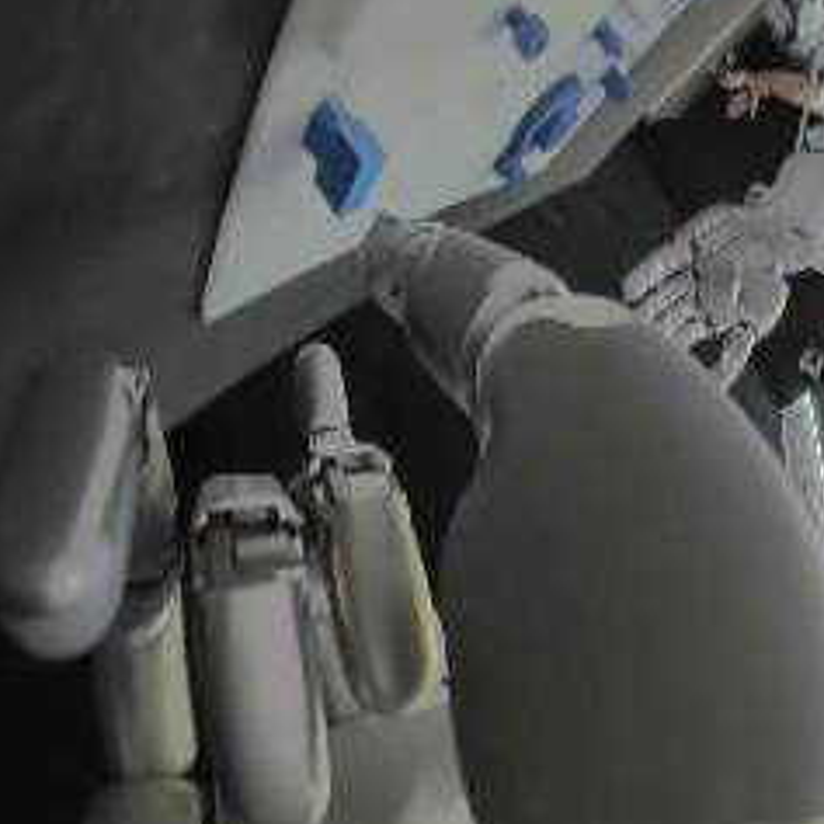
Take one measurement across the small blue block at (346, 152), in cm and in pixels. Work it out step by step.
Actual span ≈ 2.1 cm
Endpoints: (315, 168), (377, 137)
Span in pixels = √((377 - 315)² + (168 - 137)²) = 69 px
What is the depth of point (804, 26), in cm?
107.6
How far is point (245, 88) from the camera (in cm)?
10.9
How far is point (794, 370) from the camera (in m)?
2.637
